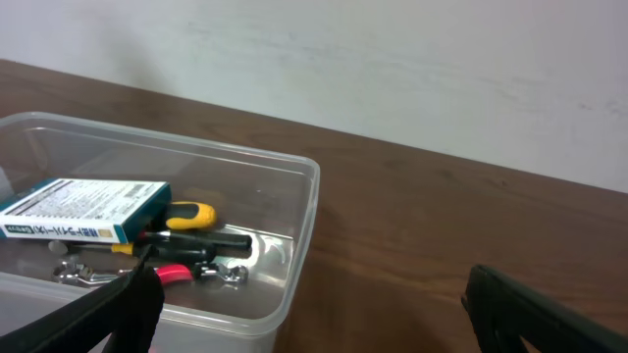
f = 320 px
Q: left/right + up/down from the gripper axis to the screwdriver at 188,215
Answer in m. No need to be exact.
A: left by 0.13; down by 0.10
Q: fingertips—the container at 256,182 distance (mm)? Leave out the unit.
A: 241
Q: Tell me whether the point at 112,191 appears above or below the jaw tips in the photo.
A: above
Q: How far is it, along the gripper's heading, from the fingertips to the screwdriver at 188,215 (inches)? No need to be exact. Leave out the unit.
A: 8
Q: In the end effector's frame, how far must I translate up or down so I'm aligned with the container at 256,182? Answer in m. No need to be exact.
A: down by 0.07
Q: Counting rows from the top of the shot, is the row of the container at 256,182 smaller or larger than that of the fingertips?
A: smaller
